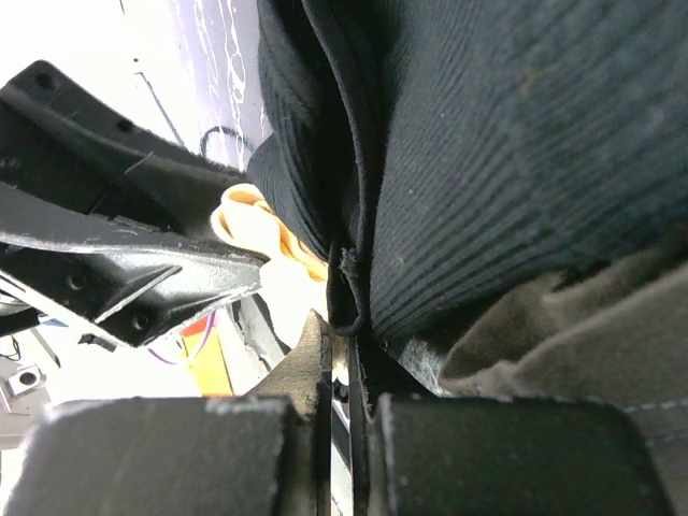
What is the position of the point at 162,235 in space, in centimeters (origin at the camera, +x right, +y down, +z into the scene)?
(-6.5, -0.9, 14.7)

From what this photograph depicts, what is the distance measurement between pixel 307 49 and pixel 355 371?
0.075 meters

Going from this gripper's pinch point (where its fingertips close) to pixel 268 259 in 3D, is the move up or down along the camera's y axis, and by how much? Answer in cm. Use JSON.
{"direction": "up", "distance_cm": 2.0}

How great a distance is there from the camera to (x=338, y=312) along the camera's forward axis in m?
0.118

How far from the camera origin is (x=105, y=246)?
14.2 cm

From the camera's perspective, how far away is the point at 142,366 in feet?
2.241

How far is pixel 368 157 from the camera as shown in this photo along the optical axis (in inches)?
3.92

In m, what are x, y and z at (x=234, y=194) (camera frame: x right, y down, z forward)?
(-0.040, -0.024, 0.150)

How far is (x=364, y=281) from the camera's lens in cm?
10.6

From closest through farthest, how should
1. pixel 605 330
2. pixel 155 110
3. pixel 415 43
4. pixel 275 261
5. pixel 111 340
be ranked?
pixel 605 330 < pixel 415 43 < pixel 275 261 < pixel 111 340 < pixel 155 110

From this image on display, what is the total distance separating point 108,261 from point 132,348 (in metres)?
0.043

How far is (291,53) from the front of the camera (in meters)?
0.100

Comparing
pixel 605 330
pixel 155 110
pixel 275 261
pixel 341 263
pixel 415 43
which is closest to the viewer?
pixel 605 330

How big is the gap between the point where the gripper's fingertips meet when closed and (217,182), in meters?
0.074

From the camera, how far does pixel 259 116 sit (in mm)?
195

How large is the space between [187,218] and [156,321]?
48mm

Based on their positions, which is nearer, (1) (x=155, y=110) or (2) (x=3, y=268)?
(2) (x=3, y=268)

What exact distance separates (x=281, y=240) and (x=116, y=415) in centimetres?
10.6

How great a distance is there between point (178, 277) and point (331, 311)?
0.230 feet

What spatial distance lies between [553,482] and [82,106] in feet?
0.696

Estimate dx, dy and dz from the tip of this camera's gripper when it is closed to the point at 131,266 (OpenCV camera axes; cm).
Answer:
(-8.0, -1.8, 0.9)

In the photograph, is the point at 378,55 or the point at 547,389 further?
the point at 378,55

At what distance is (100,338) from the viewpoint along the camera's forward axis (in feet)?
0.580

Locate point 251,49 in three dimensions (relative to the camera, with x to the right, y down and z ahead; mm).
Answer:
(-41, -91, 178)

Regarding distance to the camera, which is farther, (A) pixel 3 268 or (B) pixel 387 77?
(A) pixel 3 268

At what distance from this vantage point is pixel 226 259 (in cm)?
14.4

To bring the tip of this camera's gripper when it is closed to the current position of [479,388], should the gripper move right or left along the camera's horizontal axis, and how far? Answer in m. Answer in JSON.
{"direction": "right", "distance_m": 0.027}
